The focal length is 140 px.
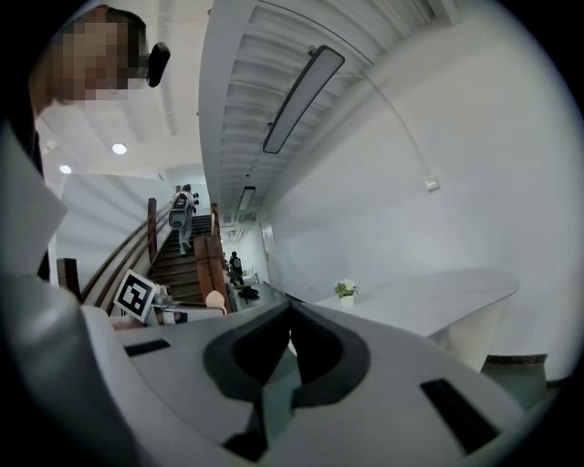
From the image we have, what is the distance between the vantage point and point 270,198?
3.15 meters

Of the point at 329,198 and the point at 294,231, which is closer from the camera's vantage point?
the point at 329,198

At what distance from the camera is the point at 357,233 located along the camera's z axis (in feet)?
4.25

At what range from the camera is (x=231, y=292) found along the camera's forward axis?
2.15 meters

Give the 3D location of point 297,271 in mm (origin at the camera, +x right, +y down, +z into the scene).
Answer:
(72, 687, 2451)

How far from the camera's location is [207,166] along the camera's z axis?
159.7 cm

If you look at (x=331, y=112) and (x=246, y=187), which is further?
(x=246, y=187)

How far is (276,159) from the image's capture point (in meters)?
2.15

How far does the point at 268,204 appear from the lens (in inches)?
129.91

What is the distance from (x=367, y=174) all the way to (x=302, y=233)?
4.251 ft

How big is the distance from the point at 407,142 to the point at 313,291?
217.0 cm

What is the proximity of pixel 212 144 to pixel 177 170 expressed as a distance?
15.338ft

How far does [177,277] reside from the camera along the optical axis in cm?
175.7

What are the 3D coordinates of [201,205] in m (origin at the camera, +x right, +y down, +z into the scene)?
(-4.046, -1.227, 5.271)

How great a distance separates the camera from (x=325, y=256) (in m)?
1.77

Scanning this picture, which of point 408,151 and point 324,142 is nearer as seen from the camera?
point 408,151

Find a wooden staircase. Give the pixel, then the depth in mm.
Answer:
[187, 259], 2170 mm

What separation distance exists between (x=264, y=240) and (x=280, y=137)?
298.6cm
